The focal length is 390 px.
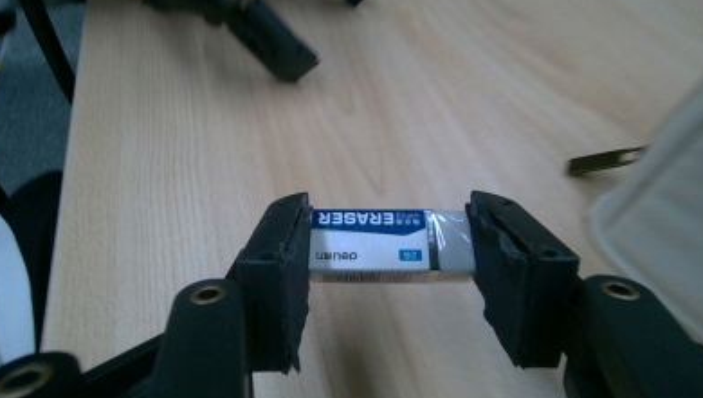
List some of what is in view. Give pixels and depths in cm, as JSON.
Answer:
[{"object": "eraser", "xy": [386, 244], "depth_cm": 9.1}, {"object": "pencil case", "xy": [689, 231], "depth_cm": 11.3}]

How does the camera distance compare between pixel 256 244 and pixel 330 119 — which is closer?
pixel 256 244

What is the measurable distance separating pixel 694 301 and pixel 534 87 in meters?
0.122

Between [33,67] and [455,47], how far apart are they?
116.0cm

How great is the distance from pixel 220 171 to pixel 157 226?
3.3cm

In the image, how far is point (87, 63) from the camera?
0.204 m

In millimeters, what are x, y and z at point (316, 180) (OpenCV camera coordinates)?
(-15, -8, 166)

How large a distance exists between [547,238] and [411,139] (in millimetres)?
112

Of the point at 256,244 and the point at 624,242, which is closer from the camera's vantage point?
the point at 256,244

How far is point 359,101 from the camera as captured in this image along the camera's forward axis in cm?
19.3

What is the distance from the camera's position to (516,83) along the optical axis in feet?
0.665

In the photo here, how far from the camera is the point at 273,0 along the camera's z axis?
244 millimetres

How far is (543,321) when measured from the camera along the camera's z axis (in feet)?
0.233

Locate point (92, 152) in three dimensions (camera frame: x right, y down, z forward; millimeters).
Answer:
(-112, -20, 171)

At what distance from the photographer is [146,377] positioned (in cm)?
6.4

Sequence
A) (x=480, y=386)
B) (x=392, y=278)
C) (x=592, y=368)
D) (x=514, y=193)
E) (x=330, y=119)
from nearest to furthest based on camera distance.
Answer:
(x=592, y=368) → (x=392, y=278) → (x=480, y=386) → (x=514, y=193) → (x=330, y=119)

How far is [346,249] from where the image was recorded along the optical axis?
9.1cm

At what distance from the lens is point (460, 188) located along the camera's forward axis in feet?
0.540
